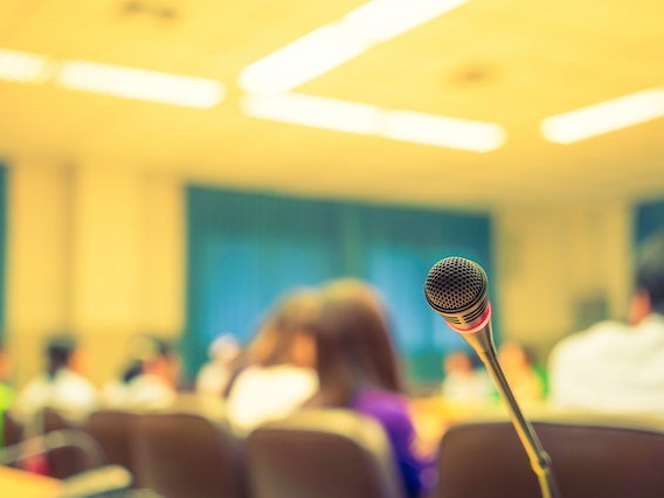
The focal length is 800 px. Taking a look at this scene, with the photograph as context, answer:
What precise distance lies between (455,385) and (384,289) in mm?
2421

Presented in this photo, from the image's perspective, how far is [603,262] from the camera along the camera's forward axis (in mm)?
9322

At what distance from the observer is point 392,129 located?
564 centimetres

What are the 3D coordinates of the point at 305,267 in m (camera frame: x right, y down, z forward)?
(-0.28, 0.20, 8.59)

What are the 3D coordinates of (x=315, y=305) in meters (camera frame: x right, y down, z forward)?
(-0.05, 0.17, 2.44)

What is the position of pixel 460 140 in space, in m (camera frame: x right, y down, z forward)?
(0.58, -0.49, 3.61)

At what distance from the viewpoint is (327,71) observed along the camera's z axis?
10.6 ft

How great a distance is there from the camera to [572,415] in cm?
107

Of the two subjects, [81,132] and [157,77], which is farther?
[81,132]

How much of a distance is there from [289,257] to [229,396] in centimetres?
522

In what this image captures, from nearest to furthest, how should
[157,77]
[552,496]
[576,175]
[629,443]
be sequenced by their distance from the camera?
[552,496]
[629,443]
[576,175]
[157,77]

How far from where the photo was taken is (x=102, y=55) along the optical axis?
4.30m

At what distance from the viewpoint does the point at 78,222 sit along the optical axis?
283 inches

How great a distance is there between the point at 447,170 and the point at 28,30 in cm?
366

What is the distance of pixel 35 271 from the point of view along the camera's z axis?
7.13m

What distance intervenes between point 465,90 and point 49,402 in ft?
8.82

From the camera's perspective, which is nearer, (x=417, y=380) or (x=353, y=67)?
(x=353, y=67)

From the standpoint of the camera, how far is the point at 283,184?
7.82 metres

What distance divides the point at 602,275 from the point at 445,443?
8.71m

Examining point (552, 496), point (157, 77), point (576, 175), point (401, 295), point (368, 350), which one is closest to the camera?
point (552, 496)

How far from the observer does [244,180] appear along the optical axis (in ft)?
25.3

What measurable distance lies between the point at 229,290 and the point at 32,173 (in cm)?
217

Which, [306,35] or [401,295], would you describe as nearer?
[306,35]
